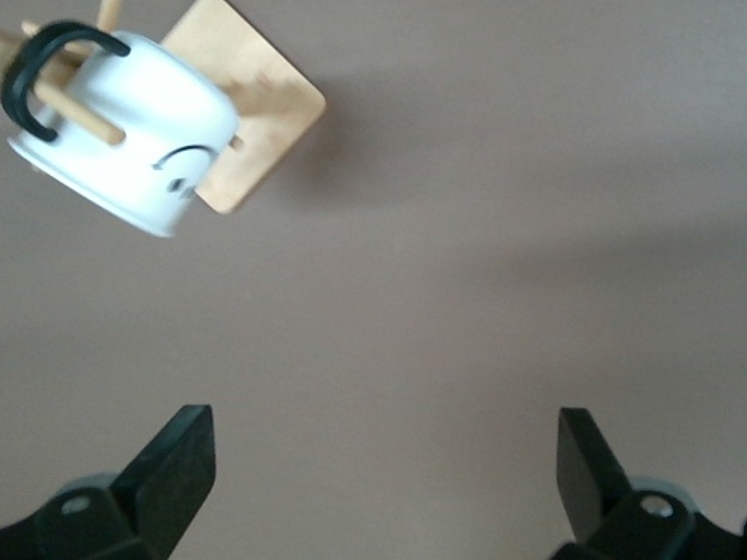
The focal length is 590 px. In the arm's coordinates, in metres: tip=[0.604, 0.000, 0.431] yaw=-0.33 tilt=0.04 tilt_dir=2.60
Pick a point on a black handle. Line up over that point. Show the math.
Black handle: pixel (18, 80)
Going straight down, the gripper lands at: (432, 245)
Gap right in the image ~ -0.181 m
Gap up in the image ~ 0.121 m
Image right, in the arm's axes = (cos(yaw), sin(yaw)) = (cos(-0.33), sin(-0.33)) = (0.946, -0.324)
Image up, in the arm's axes = (-sin(yaw), cos(yaw)) = (0.324, 0.946)
Move = gap right * image right + gap up * image up = -0.181 * (0.946, -0.324) + 0.121 * (0.324, 0.946) = (-0.132, 0.173) m
New position = tip + move = (0.604, 0.000) + (-0.132, 0.173) = (0.472, 0.173) m
Length of the move = sqrt((-0.132)**2 + 0.173**2) = 0.218 m
Lined up to begin with (within 0.02 m)? 0.218 >= 0.02, so no
